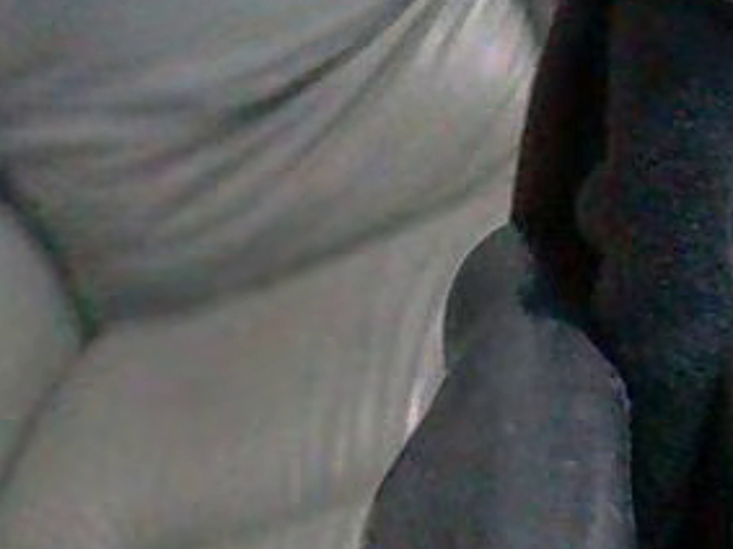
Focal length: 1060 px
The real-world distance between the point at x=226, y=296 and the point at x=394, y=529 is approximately thirty-five inches.
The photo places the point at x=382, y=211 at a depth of thirty-six inches.
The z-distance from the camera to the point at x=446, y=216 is thirty-five inches.
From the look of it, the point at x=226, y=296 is thirty-eight inches from the camera.
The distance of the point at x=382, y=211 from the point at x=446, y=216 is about two inches.
